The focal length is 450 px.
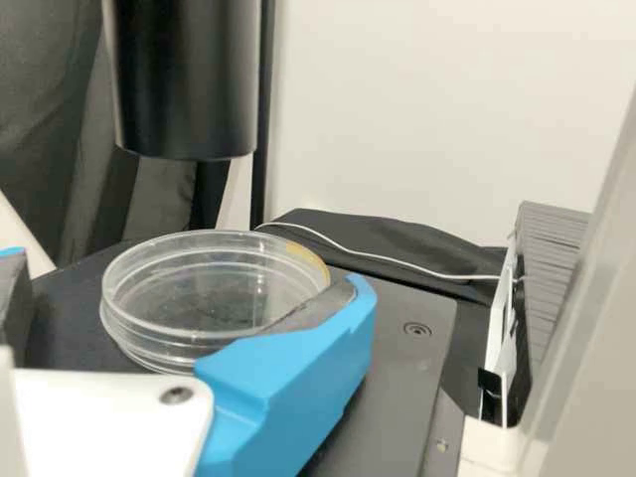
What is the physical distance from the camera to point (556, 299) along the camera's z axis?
0.849ft

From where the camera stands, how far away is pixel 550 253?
1.011ft

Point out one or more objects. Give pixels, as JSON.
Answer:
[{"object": "dark stage", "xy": [397, 368]}, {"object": "clear petri dish", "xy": [204, 288]}]
